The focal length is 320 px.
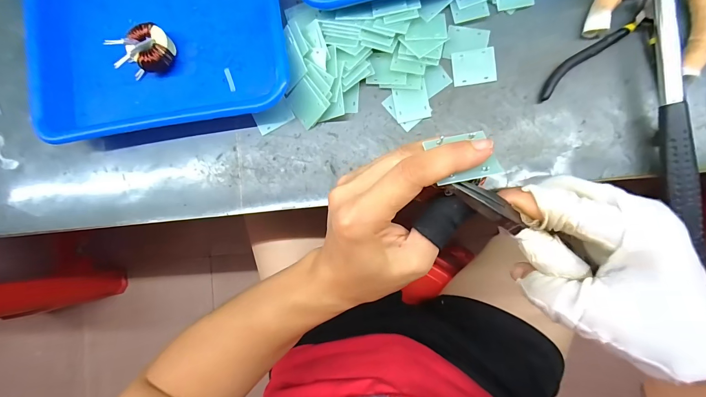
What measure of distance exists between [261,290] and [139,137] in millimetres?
200

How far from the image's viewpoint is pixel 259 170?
29.5 centimetres

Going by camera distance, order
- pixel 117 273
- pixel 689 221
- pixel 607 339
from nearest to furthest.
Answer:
pixel 607 339 < pixel 689 221 < pixel 117 273

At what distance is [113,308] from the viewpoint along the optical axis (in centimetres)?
112.6

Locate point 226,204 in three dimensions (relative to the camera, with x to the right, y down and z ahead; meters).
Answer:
(-0.118, 0.006, 0.297)

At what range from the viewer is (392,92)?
0.917 ft

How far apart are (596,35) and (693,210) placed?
15.4cm

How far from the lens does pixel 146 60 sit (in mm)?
287

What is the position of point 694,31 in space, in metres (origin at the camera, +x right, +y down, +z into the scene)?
(0.265, -0.130, 0.248)

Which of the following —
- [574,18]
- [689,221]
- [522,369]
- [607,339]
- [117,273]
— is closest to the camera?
[607,339]

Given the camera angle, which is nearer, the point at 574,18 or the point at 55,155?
the point at 574,18

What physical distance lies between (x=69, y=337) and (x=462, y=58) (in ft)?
4.885

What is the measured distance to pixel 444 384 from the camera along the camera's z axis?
0.319 m

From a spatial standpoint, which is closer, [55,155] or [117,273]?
[55,155]

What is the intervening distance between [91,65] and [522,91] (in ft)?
1.325

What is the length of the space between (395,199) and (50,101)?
349 millimetres

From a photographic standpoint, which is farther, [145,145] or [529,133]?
[145,145]

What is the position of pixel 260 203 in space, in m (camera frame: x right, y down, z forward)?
(-0.085, 0.004, 0.294)

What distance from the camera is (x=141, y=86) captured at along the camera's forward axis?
1.018ft

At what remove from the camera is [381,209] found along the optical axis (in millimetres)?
163

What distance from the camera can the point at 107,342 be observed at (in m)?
1.168

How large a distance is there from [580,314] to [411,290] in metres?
0.382

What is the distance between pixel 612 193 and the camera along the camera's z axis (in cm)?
17.5
